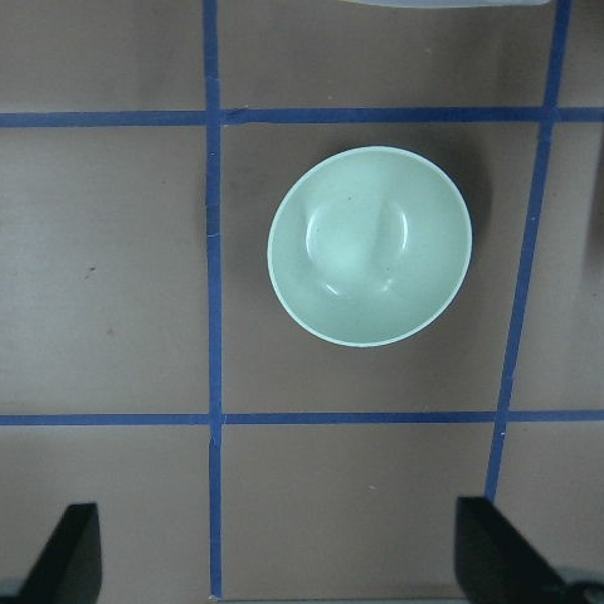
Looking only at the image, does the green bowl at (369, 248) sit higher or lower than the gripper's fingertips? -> higher
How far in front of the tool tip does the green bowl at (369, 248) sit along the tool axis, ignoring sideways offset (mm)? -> 286
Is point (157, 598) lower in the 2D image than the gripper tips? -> yes
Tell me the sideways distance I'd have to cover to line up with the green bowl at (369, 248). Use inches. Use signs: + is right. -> 3.6
